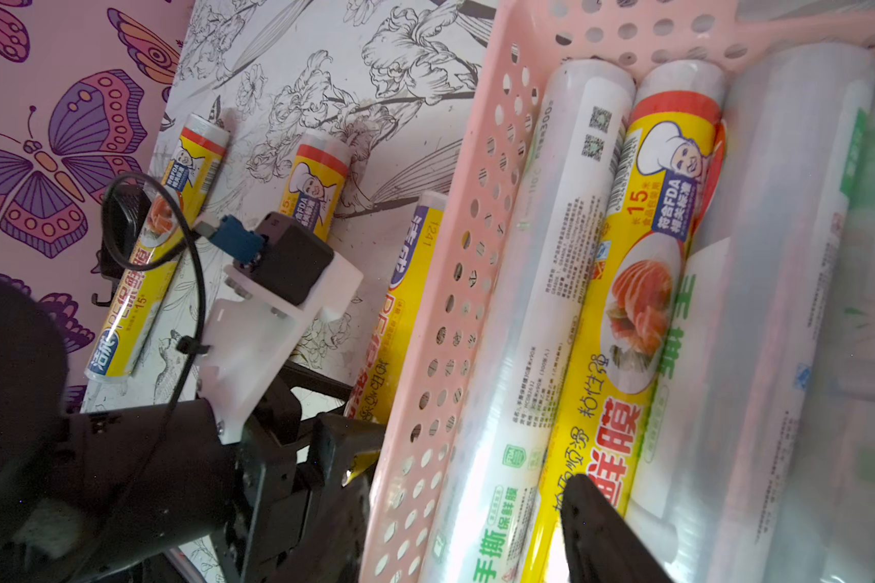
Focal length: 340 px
Operator: Sideways and up-down adjustment to point the claw at the pink basket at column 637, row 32, in metres? Roughly is fine.
Robot: About 0.08 m to the right and 0.12 m up.
Operator: Sideways and up-down adjustment to point the claw at the green label at column 849, row 177, in metres? Roughly is fine.
Robot: About 0.14 m to the right and 0.07 m up.
Operator: How far does the arm still need to advance before the fingertips are even with the pink basket, in metres? Roughly is fine.
Robot: Still 0.13 m.
Operator: Measured only along the gripper's pointing direction, how far away from the fingertips is the green label at column 849, row 177, in metres? Roughly is fine.
Robot: Approximately 0.07 m.
